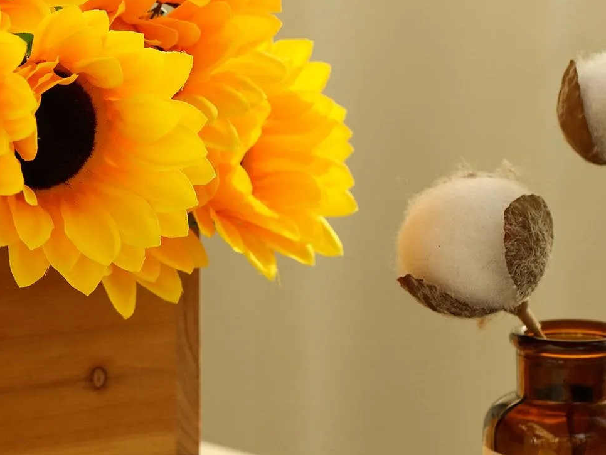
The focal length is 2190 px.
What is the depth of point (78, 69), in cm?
78.3
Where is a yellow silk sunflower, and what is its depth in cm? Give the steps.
Location: (101, 152)
Edge pixels: (77, 288), (122, 32)
Apparent size = √((122 - 77)² + (288 - 32)²) = 260 px
Physical size ≈ 9.4 cm
Depth = focal length × physical size / apparent size = 2190 × 9.4 / 260 = 79.2 cm
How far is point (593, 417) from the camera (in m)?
0.83
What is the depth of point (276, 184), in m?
0.87
